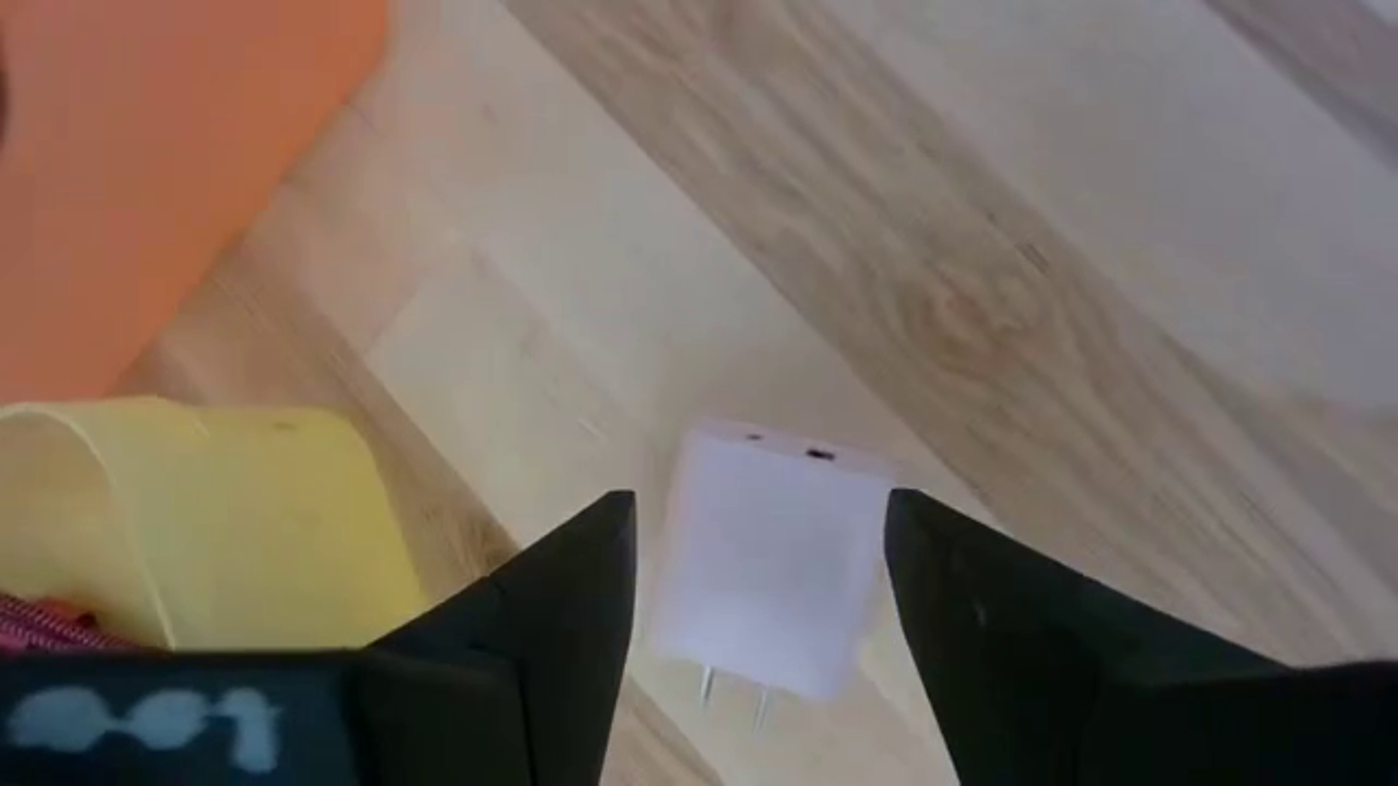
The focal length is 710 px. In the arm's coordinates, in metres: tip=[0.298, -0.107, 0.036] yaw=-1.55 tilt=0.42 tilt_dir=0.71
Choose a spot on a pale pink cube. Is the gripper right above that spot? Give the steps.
Pale pink cube: at (765, 575)
Spot straight below the gripper: (786, 506)
Offset right in the picture ≈ -0.004 m
Offset up in the picture ≈ -0.013 m
Picture right, in the arm's axes = (cos(yaw), sin(yaw)) = (cos(-1.55), sin(-1.55)) = (0.021, -1.000)
Picture up, in the arm's axes = (-sin(yaw), cos(yaw)) = (1.000, 0.021)
Move = offset right × picture right + offset up × picture up = -0.004 × (0.021, -1.000) + (-0.013) × (1.000, 0.021) = (-0.013, 0.004) m
Goal = tip + move = (0.298, -0.107) + (-0.013, 0.004) = (0.285, -0.103) m
Distance to move = √((-0.013)² + 0.004²) = 0.014 m
Lined up (within 0.02 m)? 0.014 < 0.02, so yes
